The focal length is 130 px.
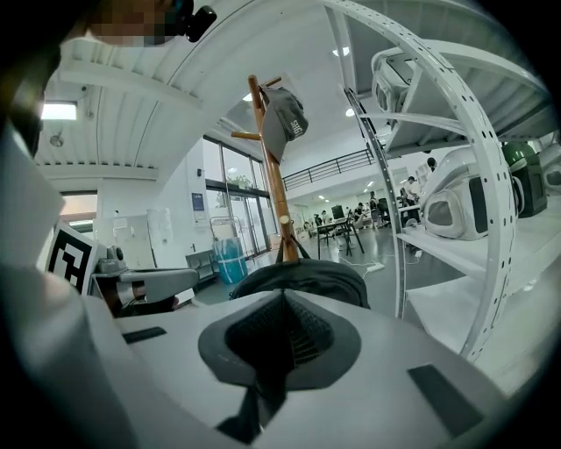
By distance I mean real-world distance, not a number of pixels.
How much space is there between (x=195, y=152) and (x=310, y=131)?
444.7cm

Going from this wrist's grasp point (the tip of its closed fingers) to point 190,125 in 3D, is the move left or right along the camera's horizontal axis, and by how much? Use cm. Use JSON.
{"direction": "left", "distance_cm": 117.7}

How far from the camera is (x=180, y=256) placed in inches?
90.22

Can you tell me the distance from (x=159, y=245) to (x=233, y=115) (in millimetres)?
4432

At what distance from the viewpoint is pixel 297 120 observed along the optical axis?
0.938ft

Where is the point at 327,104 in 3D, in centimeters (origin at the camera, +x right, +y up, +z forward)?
(155.2, 412.9, 348.7)

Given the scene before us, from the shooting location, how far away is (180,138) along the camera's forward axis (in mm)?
1398

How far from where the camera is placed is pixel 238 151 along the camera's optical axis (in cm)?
491.9

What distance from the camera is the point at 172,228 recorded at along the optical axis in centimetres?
226.7

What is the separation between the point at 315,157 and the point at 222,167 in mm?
4127

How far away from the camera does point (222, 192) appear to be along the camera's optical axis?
4029 millimetres

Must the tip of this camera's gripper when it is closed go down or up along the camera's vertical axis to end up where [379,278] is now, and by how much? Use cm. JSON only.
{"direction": "down", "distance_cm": 63.2}

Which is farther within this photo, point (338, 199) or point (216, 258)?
point (338, 199)

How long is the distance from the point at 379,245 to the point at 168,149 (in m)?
4.371

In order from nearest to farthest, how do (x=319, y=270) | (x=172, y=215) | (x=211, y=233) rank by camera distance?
1. (x=319, y=270)
2. (x=172, y=215)
3. (x=211, y=233)

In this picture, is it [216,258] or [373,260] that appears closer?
[373,260]

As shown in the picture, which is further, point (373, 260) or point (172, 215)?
point (172, 215)

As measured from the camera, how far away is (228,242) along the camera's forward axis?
2518mm

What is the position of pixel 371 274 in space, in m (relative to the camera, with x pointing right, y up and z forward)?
(1.240, -0.684, 1.581)

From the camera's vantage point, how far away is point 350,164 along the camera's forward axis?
16.986ft

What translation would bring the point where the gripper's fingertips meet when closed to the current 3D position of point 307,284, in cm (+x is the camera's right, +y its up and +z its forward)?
(5.3, -5.6, 12.1)

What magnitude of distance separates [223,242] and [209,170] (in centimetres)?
259.5

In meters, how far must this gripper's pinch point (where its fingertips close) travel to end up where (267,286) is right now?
0.149

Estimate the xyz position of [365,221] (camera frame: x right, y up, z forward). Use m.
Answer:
(3.057, 0.129, 4.364)

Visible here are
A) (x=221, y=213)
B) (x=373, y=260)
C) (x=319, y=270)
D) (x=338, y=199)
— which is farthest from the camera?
(x=338, y=199)

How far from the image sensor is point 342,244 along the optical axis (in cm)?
354.0

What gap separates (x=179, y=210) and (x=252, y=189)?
10.469ft
